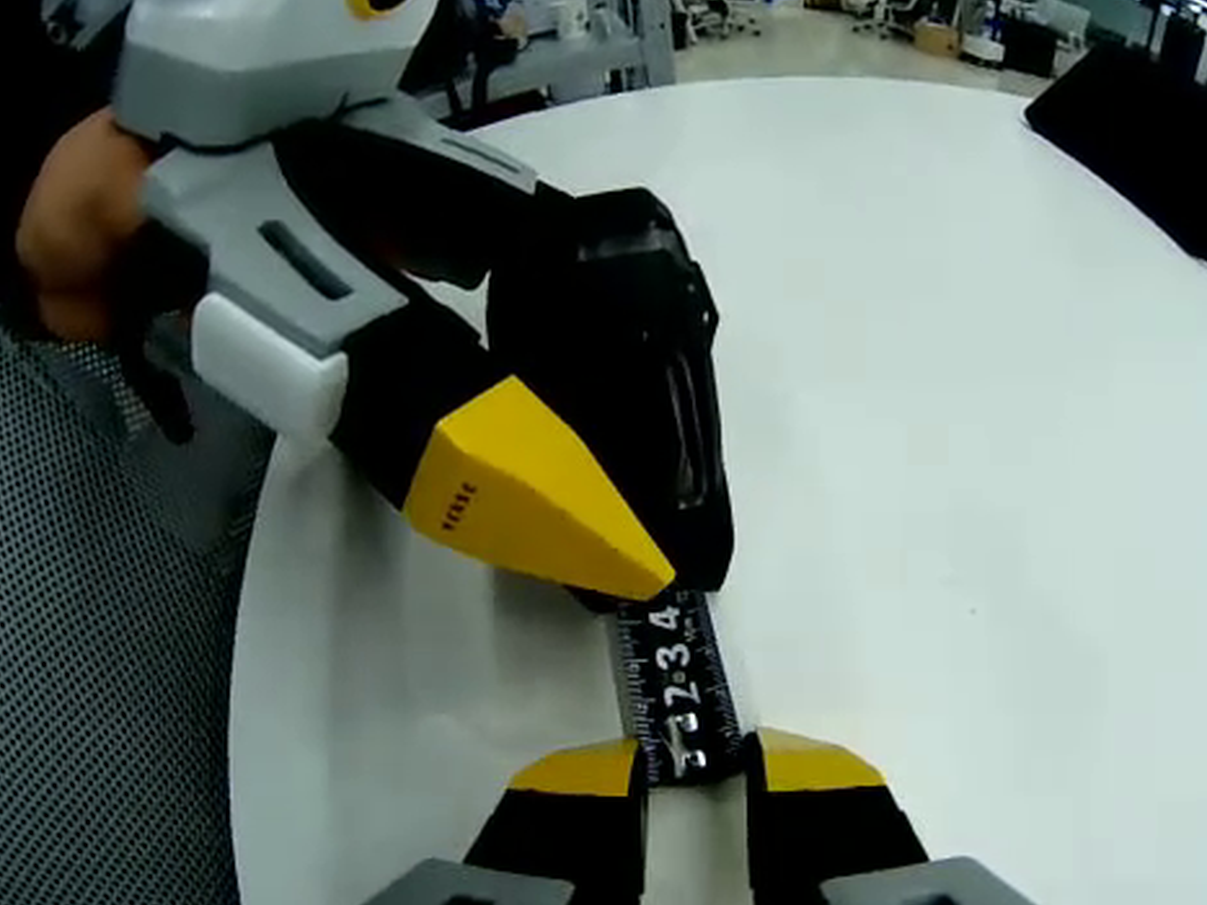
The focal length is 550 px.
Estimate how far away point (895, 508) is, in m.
0.154
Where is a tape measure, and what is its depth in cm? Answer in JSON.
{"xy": [673, 678], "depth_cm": 11.8}
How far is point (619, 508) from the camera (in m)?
0.097
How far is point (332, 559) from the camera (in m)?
0.158
